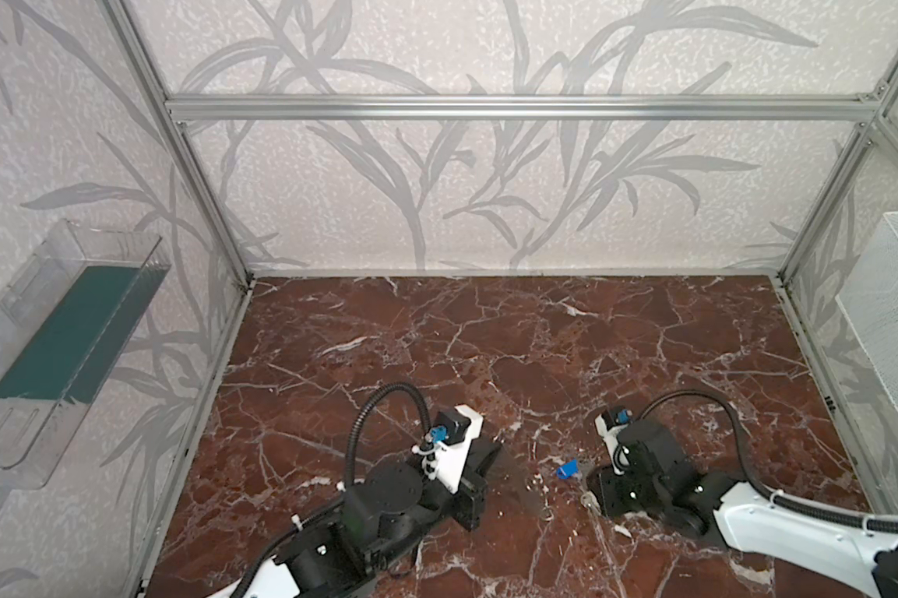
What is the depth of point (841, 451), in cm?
98.2
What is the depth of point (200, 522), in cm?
89.5
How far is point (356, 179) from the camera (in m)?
1.093
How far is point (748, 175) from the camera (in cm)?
110.7
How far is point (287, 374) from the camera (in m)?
1.075
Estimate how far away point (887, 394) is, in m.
0.816
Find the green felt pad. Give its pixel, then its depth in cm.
(89, 327), 65.8 cm
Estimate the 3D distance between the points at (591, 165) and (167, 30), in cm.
73.2
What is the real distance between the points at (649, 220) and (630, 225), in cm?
3.9
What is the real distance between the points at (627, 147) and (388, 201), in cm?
47.1
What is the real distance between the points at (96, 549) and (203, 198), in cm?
61.3
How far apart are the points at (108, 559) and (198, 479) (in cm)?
15.8
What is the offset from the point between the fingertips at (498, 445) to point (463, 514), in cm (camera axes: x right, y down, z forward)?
-4.1, 6.2, -7.6
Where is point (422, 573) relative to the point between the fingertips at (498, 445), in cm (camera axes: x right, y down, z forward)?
-11.0, 21.2, 11.2
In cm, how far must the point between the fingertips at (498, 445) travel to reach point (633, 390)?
41.4
